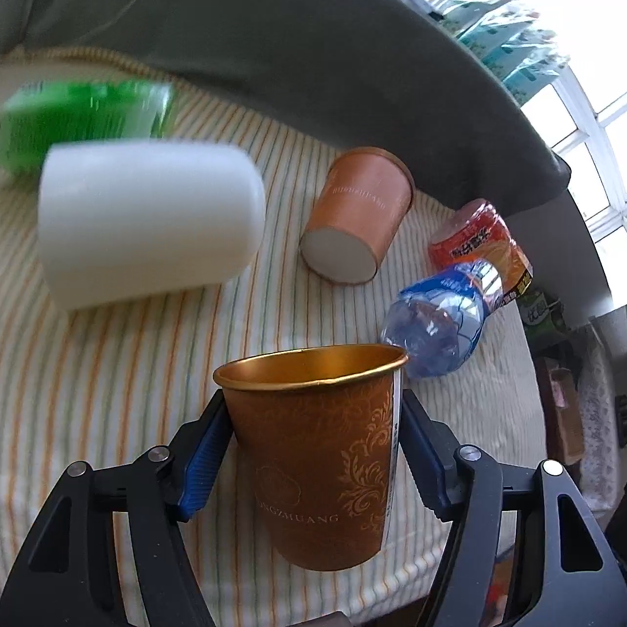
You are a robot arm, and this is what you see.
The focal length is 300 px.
Q: How much distance separates the camera from the striped cushion? Round it.
A: 10 cm
Q: How much distance separates the camera from the white container? Round it.
A: 9 cm
Q: How much distance separates the camera from the brown cup at (365,199)? Round it.
A: 18 cm
Q: How much distance separates the camera from the red-orange snack bag? Round it.
A: 25 cm
Q: I need the width of the brown cup at (365,199). Round it.
A: 6 cm
